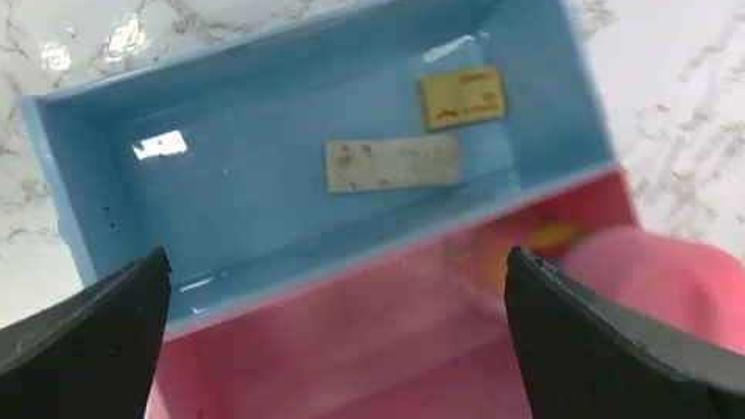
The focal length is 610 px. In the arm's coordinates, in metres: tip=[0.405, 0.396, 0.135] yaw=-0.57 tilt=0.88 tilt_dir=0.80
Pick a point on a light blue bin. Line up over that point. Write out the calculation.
Light blue bin: at (239, 200)
Going straight down, the gripper lands at: (279, 231)
Offset right in the picture ≈ -0.016 m
Offset up in the picture ≈ 0.012 m
Picture right, in the arm's axes = (cos(yaw), sin(yaw)) = (cos(-0.57), sin(-0.57)) = (0.842, -0.540)
Picture up, in the arm's axes = (-sin(yaw), cos(yaw)) = (0.540, 0.842)
Move = offset right × picture right + offset up × picture up = -0.016 × (0.842, -0.540) + 0.012 × (0.540, 0.842) = (-0.007, 0.019) m
Goal = tip + move = (0.405, 0.396) + (-0.007, 0.019) = (0.398, 0.415) m
Length of the move = √((-0.007)² + 0.019²) = 0.02025 m
Lined up before the move (within 0.02 m)? 0.02025 ≥ 0.02, so no
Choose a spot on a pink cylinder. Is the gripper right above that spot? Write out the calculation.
Pink cylinder: at (658, 284)
Going straight down, the gripper lands at: (279, 231)
Offset right in the picture ≈ 0.072 m
Offset up in the picture ≈ -0.004 m
Picture right, in the arm's axes = (cos(yaw), sin(yaw)) = (cos(-0.57), sin(-0.57)) = (0.842, -0.540)
Picture up, in the arm's axes = (-sin(yaw), cos(yaw)) = (0.540, 0.842)
Move = offset right × picture right + offset up × picture up = 0.072 × (0.842, -0.540) + (-0.004) × (0.540, 0.842) = (0.058, -0.042) m
Goal = tip + move = (0.405, 0.396) + (0.058, -0.042) = (0.463, 0.354) m
Length of the move = √(0.058² + (-0.042)²) = 0.072 m
Lined up (within 0.02 m)? 0.072 ≥ 0.02, so no
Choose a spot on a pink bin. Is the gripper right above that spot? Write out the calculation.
Pink bin: at (362, 387)
Going straight down, the gripper lands at: (279, 231)
Offset right in the picture ≈ 0.036 m
Offset up in the picture ≈ -0.069 m
Picture right, in the arm's axes = (cos(yaw), sin(yaw)) = (cos(-0.57), sin(-0.57)) = (0.842, -0.540)
Picture up, in the arm's axes = (-sin(yaw), cos(yaw)) = (0.540, 0.842)
Move = offset right × picture right + offset up × picture up = 0.036 × (0.842, -0.540) + (-0.069) × (0.540, 0.842) = (-0.007, -0.078) m
Goal = tip + move = (0.405, 0.396) + (-0.007, -0.078) = (0.398, 0.318) m
Length of the move = √((-0.007)² + (-0.078)²) = 0.078 m
Lined up (within 0.02 m)? 0.078 ≥ 0.02, so no
